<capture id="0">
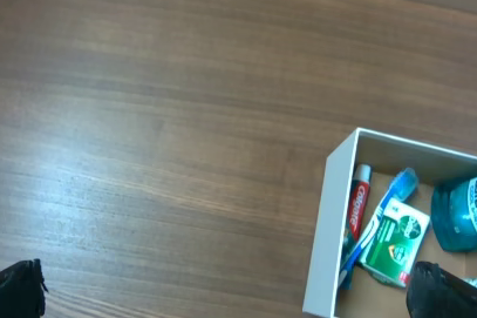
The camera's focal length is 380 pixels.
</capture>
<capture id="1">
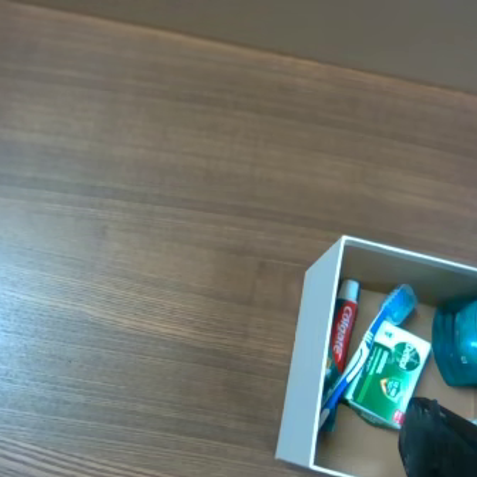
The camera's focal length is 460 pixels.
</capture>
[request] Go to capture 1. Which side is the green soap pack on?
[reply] Right
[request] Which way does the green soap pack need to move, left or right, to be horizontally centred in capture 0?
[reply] Left
